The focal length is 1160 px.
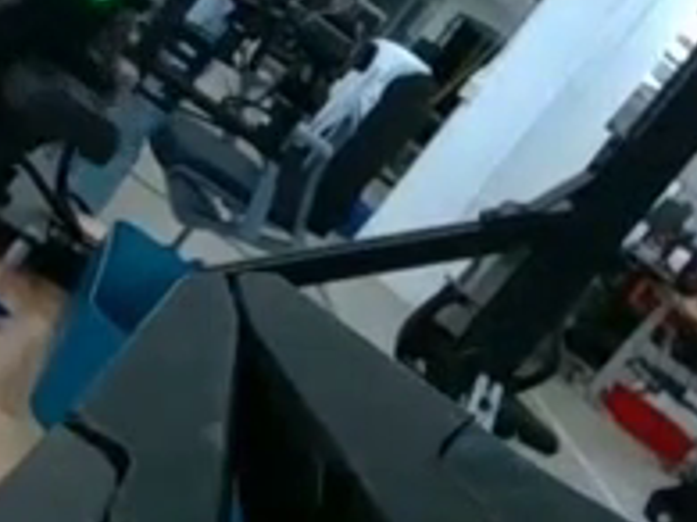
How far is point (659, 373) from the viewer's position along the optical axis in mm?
4836

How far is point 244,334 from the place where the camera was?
0.092 metres

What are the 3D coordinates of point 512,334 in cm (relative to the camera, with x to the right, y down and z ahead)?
(10.8, 4.8, 84.4)

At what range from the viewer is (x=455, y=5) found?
5.064 m

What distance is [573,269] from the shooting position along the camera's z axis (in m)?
0.828

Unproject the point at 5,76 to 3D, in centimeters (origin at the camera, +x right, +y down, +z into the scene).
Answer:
(-22.3, -11.8, 72.0)

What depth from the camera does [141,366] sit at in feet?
0.274

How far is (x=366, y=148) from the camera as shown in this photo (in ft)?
10.399

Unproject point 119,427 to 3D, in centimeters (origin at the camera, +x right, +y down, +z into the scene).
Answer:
(-1.5, 1.0, 7.4)

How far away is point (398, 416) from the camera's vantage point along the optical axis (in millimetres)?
79

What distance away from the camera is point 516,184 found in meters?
4.102

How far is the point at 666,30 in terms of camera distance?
4.106 m
